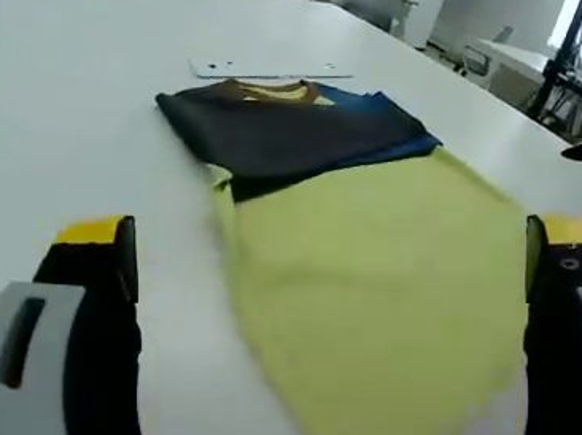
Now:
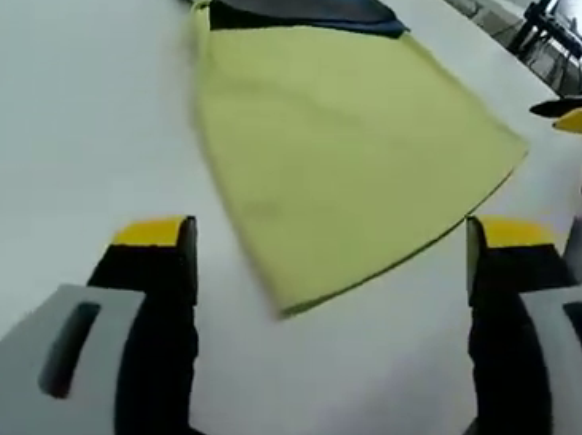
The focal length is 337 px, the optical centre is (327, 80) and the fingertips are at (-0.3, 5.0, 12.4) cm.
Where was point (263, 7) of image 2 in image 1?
[285, 160]
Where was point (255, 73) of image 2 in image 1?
[291, 257]
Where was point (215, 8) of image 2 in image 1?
[236, 183]
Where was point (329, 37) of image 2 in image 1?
[359, 176]
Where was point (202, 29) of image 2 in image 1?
[226, 214]
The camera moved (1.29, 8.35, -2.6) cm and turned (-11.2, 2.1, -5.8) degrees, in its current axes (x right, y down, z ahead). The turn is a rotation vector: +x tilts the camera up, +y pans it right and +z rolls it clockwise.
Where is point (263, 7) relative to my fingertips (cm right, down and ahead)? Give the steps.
In image 1: (285, 160)
Lens distortion: small
Corrected for the turn = (285, 160) rotated by (11.2, -2.1, 5.8) degrees = (269, 88)
Shift in y = 88 - 7 = 81 px
Pixels from centre = 88 - 80 = 8 px
Depth = (focal length * move down - pixels from centre * move ahead) / shift = (337 * 8.35 - 8 * (-2.6)) / 81 = (2813.95 - (-20.8)) / 81 = 2834.75 / 81 = 35.0 cm
Right of the camera ~ -6.9 cm
Down from the camera ~ -7.9 cm
From the fingertips = (right, down, depth) - fingertips = (-6.9, -7.9, 35.0) - (-0.3, 5.0, 12.4) = (-6.6, -12.9, 22.6) cm
If I closed now, would that point be between the fingertips? no
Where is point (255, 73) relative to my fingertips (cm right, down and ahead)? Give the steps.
In image 1: (291, 257)
Lens distortion: too large to triangulate
Depth by eye ~ 26.2 cm
Right of the camera = (x - centre x) * depth / focal length = (255 - 327) * 26.2 / 337 = -5.6 cm
Down from the camera = (y - centre y) * depth / focal length = (73 - 80) * 26.2 / 337 = -0.5 cm
From the fingertips = (right, down, depth) - fingertips = (-5.6, -0.5, 26.2) - (-0.3, 5.0, 12.4) = (-5.3, -5.5, 13.8) cm
If I closed now, would that point be between the fingertips? no
